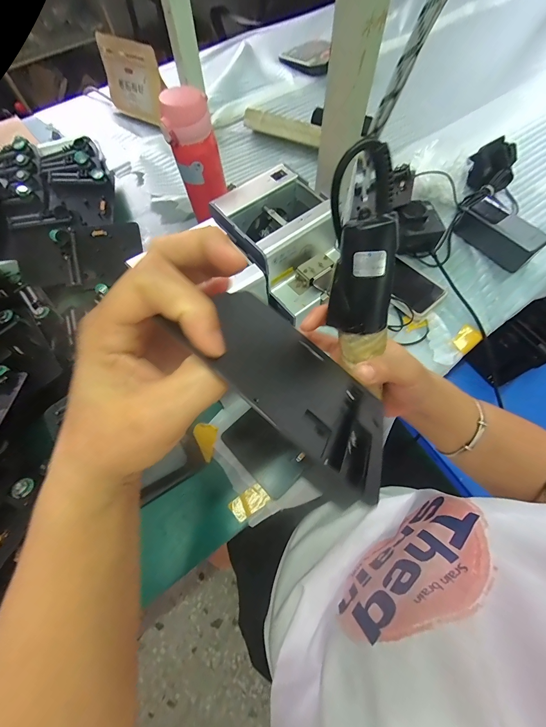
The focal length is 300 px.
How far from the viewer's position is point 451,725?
0.146m

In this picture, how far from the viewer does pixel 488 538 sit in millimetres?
213

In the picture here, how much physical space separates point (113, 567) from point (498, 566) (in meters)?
0.241

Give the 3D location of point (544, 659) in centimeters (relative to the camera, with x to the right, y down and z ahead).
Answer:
(13.3, 14.5, 14.7)

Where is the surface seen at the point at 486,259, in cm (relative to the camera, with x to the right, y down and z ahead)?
(36.3, -17.7, 51.0)

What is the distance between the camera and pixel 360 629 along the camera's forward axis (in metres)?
0.211

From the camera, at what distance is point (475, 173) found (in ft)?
1.834

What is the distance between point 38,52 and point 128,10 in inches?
24.23

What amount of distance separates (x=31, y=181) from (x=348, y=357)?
67.2 centimetres

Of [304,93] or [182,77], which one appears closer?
[182,77]

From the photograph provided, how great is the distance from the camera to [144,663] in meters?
0.851

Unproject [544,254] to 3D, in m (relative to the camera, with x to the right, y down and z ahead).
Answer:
(0.463, -0.187, 0.513)

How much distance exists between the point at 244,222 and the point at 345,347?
0.850 ft

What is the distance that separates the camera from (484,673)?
0.498ft

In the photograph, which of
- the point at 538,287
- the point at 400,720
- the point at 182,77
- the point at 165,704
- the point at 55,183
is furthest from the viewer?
the point at 165,704

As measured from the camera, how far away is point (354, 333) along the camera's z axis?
9.16 inches

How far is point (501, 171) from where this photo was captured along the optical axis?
556 mm

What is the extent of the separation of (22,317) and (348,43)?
51.3cm

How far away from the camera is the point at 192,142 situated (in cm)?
40.3

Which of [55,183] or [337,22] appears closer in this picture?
[337,22]

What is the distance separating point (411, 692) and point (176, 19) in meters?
0.942

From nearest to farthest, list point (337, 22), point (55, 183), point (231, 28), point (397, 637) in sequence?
point (397, 637) → point (337, 22) → point (55, 183) → point (231, 28)

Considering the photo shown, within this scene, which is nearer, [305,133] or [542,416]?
[305,133]
